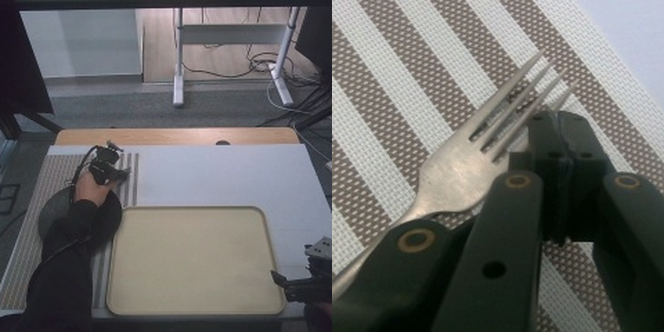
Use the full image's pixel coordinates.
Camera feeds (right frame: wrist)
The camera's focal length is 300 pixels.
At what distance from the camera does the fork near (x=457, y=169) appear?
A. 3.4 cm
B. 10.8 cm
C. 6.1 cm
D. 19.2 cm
B. 10.8 cm
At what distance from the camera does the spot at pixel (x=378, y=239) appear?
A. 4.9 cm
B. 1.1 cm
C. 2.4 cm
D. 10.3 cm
D. 10.3 cm
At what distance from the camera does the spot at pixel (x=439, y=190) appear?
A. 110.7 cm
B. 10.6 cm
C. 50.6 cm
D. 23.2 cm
B. 10.6 cm
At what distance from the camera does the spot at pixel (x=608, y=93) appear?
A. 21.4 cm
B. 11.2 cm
B. 11.2 cm
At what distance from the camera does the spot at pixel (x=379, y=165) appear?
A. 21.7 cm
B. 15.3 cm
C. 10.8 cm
C. 10.8 cm
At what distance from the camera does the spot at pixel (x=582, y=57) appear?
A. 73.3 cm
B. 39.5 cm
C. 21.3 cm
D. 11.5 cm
D. 11.5 cm
